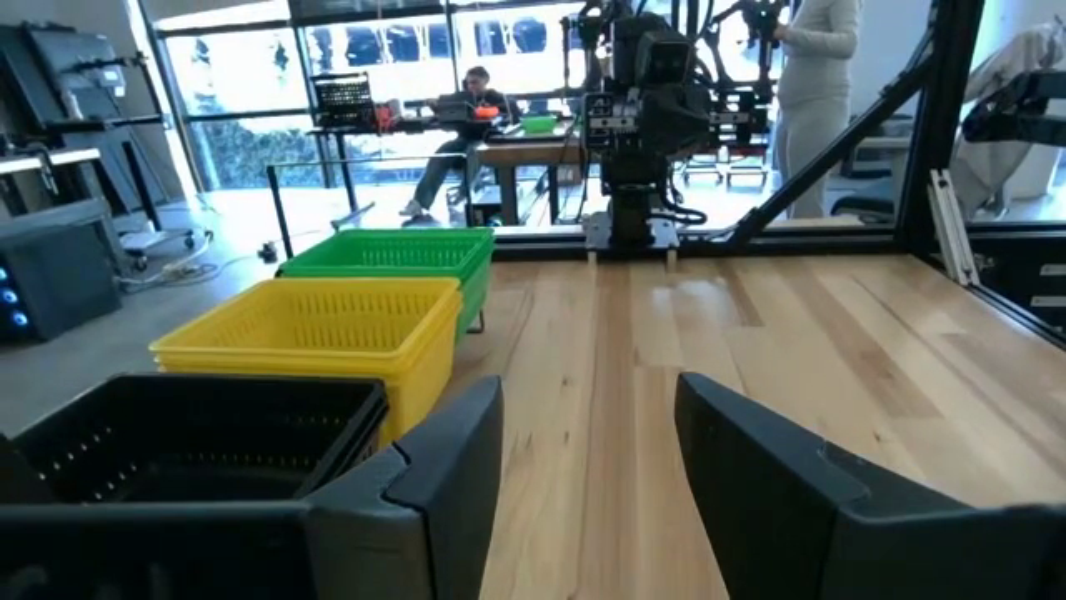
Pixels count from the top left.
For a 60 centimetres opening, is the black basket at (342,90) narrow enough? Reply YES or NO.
YES.

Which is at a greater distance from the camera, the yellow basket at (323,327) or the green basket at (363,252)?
The green basket.

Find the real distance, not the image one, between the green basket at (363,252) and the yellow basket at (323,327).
13.1 centimetres.

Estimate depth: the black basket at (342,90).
329.9 centimetres.

